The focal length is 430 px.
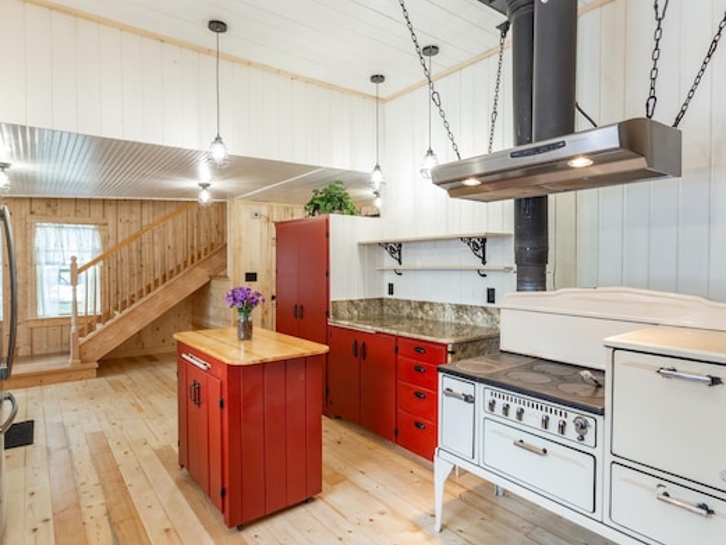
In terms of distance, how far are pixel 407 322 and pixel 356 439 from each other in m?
1.06

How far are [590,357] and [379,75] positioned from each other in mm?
2854

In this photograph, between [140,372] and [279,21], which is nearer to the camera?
[279,21]

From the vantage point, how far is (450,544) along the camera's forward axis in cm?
224

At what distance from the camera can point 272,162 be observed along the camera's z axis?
12.6ft

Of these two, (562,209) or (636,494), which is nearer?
(636,494)

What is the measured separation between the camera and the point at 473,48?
3.34 metres

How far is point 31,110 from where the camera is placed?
2.70m

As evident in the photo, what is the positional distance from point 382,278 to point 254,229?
256 cm

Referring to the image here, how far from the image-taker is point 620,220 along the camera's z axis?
107 inches

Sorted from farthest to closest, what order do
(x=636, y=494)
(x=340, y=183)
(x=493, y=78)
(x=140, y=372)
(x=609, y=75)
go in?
(x=140, y=372) → (x=340, y=183) → (x=493, y=78) → (x=609, y=75) → (x=636, y=494)

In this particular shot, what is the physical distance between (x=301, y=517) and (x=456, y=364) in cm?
124

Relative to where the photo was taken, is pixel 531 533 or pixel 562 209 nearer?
pixel 531 533

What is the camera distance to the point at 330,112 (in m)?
4.10

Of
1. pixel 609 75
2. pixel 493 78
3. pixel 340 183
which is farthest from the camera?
pixel 340 183

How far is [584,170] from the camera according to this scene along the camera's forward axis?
1958 mm

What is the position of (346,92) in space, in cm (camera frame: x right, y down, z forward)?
(-17, -172, 418)

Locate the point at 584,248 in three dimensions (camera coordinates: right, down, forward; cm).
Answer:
(143, -15, 289)

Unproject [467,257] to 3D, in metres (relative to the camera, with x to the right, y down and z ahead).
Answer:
(0.85, -0.12, 3.59)

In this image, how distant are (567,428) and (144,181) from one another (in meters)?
4.69

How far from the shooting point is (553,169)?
1.98 m

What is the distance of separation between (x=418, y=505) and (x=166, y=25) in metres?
3.54

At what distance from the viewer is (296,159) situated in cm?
390
